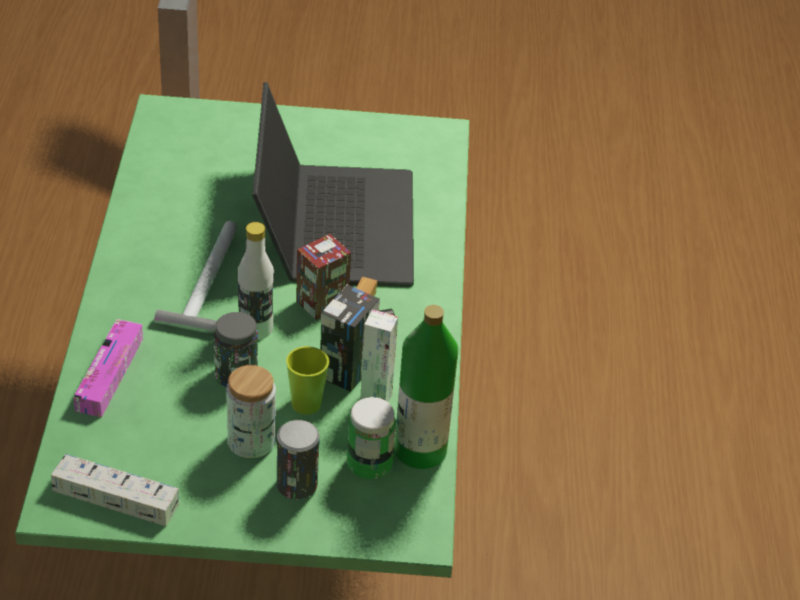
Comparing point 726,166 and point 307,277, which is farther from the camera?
point 726,166

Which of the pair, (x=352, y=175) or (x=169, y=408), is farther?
(x=352, y=175)

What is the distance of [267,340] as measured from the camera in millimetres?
2936

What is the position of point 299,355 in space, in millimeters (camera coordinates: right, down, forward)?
(-167, 92, 2789)

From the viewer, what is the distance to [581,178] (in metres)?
4.622

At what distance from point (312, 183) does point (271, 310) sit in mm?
412

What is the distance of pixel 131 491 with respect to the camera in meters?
2.617

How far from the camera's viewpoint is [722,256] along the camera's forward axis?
4.414 meters

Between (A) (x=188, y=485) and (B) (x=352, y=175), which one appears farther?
(B) (x=352, y=175)

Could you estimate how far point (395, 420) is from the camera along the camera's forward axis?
8.767ft

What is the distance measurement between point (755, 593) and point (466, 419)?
772 mm

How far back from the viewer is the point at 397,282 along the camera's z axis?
3.049 metres

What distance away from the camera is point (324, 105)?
15.750 ft

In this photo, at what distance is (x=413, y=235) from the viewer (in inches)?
123.97

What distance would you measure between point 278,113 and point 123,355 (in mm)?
615

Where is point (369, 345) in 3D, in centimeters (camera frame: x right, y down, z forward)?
(-5.0, 7.4, 274.0)

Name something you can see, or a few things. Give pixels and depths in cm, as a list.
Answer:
- box [321,274]: 291.2 cm

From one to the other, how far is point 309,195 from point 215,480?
724 mm
